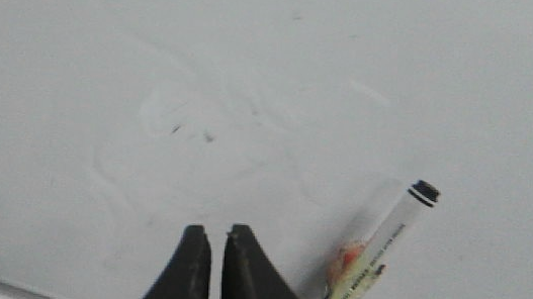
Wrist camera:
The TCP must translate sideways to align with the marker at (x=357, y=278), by 78 mm to the right.
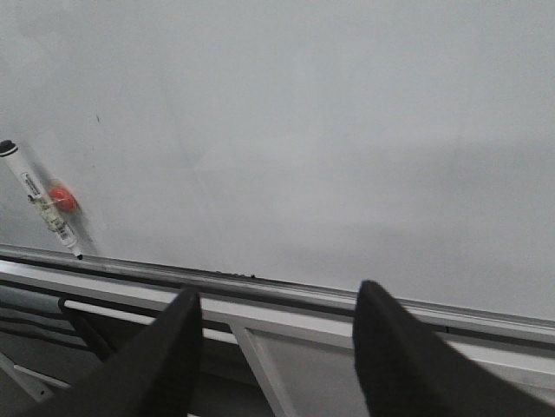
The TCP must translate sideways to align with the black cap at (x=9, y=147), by 225 mm to the left.
